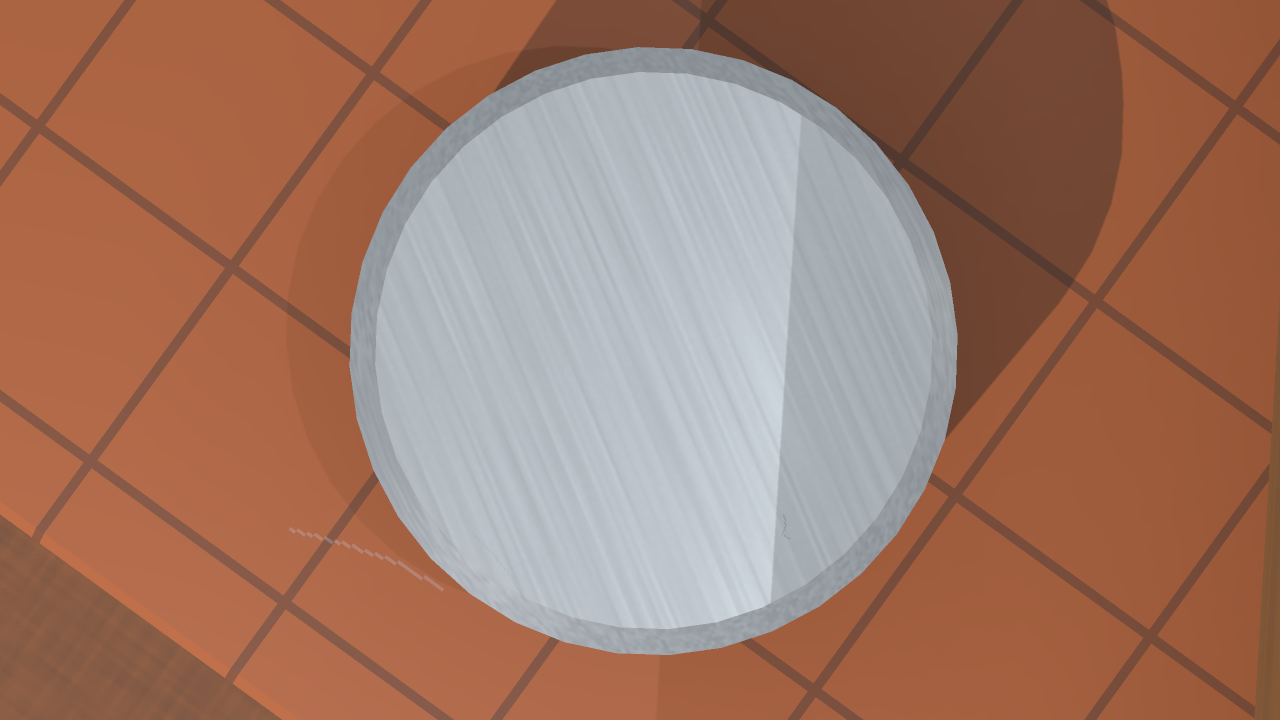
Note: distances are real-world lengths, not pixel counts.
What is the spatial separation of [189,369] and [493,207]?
64 millimetres

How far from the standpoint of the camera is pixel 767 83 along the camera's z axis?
0.338 m

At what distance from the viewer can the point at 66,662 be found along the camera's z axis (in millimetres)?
1243

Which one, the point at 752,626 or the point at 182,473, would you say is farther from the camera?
the point at 182,473

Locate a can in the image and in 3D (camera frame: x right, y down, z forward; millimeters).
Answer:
(653, 351), at (2, -1, 336)

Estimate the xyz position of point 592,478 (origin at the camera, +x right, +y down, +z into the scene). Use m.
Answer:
(-0.007, 0.016, 0.335)

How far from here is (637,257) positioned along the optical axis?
13.22 inches

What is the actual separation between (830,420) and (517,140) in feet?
0.190

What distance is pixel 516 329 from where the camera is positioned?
336mm

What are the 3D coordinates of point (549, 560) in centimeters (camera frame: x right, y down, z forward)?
(-1.2, 2.8, 33.5)

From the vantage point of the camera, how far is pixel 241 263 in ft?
1.216

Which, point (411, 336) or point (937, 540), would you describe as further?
point (937, 540)

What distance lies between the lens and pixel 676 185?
33.6 cm

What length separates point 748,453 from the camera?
335 millimetres

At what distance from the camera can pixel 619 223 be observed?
33.6 cm

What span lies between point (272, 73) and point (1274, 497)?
164 mm

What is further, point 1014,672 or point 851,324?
point 1014,672
